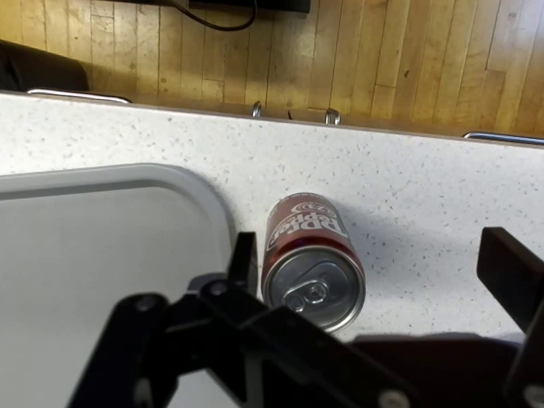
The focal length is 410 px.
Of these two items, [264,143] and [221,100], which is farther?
[221,100]

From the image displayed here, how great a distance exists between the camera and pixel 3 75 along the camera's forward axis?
0.741 m

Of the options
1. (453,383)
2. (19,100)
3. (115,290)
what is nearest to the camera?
(453,383)

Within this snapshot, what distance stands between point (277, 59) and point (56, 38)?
1.891ft

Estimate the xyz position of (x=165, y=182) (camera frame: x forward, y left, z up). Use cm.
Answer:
(29.4, 7.4, 1.5)

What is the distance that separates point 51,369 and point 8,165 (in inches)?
6.73

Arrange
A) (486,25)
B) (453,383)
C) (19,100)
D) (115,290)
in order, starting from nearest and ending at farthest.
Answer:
(453,383), (19,100), (115,290), (486,25)

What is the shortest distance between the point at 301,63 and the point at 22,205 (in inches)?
35.74

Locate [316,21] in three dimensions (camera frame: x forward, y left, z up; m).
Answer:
(1.067, -0.116, 0.474)

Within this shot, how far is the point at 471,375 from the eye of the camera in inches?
3.20

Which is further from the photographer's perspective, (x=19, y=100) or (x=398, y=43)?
(x=398, y=43)

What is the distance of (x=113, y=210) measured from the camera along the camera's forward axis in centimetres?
31.3

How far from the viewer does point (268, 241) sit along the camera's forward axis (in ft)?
0.852

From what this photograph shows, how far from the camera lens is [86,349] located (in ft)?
1.138

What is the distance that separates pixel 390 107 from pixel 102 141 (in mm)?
961

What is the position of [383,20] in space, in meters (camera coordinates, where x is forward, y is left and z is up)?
(1.061, -0.292, 0.478)

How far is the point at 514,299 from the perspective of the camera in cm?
13.3

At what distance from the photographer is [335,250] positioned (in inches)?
8.31

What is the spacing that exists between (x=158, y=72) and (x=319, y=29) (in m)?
0.441

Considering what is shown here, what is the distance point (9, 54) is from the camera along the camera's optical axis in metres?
0.776

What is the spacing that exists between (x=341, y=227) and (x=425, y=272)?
115 millimetres

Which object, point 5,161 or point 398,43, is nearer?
point 5,161

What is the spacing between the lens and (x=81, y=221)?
316 millimetres
